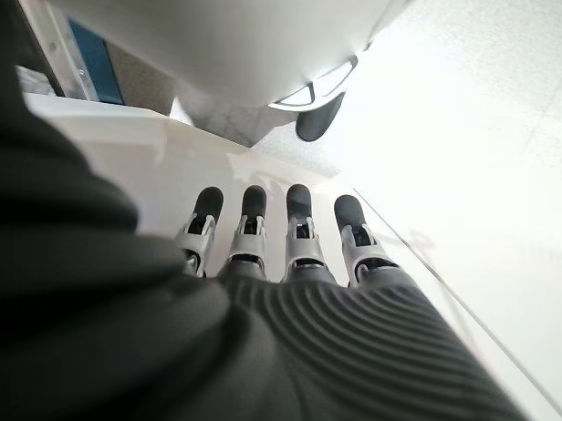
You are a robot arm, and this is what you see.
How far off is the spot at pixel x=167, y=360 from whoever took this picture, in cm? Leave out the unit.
4.7

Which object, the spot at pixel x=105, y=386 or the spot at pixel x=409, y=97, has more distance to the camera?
spot at pixel x=409, y=97

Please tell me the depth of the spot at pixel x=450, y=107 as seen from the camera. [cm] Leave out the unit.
52.5

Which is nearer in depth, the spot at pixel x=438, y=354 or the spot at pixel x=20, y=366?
spot at pixel x=20, y=366

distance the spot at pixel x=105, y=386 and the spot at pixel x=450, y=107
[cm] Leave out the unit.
62.8

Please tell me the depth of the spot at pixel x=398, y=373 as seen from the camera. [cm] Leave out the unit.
5.7

